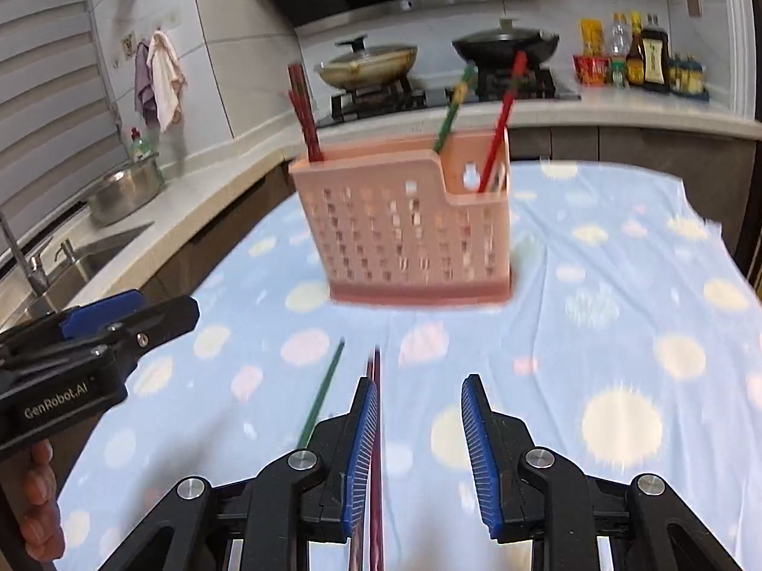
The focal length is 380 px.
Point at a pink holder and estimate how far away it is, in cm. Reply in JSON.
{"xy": [400, 233], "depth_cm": 31.6}
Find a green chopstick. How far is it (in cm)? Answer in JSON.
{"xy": [326, 382], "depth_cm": 29.5}
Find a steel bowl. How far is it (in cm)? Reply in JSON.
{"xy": [125, 190], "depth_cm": 73.0}
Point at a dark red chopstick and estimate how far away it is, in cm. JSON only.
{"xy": [521, 56], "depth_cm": 26.5}
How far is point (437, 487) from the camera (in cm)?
21.1
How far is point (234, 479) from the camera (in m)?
0.230
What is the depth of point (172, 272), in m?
0.556
